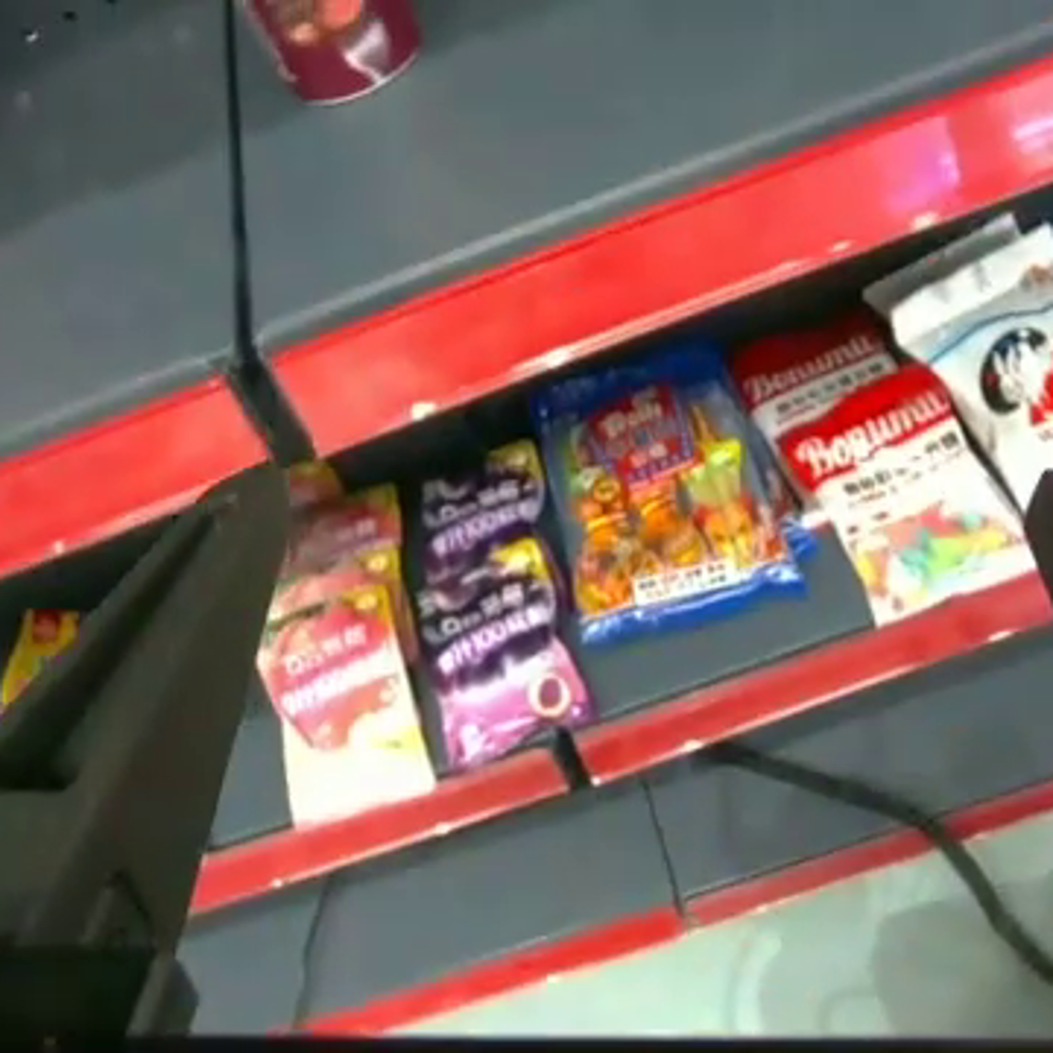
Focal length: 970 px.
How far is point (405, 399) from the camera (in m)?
0.352
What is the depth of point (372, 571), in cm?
76.3
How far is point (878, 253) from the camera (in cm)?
76.6
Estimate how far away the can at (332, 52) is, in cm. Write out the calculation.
True size ≈ 5.8 cm
Edges: (273, 52), (413, 52)
Apparent size = 413 − 273 = 140 px
Distance from the camera = focal length × true size / apparent size = 970 × 5.8 / 140 = 40.2 cm
